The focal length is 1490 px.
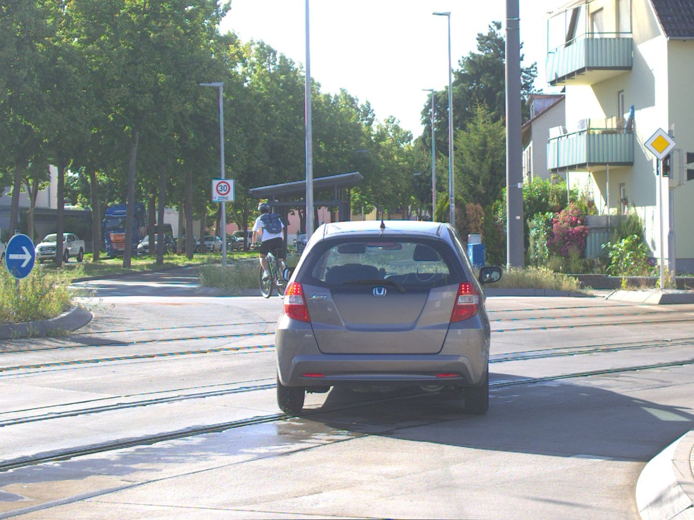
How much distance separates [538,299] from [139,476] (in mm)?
19345

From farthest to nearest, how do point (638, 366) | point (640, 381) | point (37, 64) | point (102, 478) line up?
point (37, 64) → point (638, 366) → point (640, 381) → point (102, 478)

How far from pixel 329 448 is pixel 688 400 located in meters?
3.89

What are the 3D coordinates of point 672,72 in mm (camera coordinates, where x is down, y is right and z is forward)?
(-5073, 8834, 40348)

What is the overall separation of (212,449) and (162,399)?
2.75 m

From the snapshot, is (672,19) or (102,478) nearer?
(102,478)

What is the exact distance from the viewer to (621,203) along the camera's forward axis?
42.8 metres

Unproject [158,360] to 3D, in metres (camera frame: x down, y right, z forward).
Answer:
(1.09, -2.06, 16.20)

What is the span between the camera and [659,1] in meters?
41.4

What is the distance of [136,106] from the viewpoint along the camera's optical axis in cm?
5720

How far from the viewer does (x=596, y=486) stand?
8.77 m

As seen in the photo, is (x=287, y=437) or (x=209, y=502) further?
(x=287, y=437)

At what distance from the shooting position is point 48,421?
456 inches

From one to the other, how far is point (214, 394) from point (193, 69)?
43.3 m

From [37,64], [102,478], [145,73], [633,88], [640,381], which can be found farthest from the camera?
[145,73]

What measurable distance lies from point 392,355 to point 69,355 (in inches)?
267

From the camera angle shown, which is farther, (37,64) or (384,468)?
(37,64)

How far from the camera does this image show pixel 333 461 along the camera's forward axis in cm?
965

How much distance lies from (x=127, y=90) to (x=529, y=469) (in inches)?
1815

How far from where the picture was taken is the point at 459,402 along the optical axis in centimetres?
1133

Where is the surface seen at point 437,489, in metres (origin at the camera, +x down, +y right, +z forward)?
(1.32, 0.52, 8.59)

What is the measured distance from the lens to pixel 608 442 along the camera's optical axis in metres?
10.4

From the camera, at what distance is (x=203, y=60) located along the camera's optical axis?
5553cm
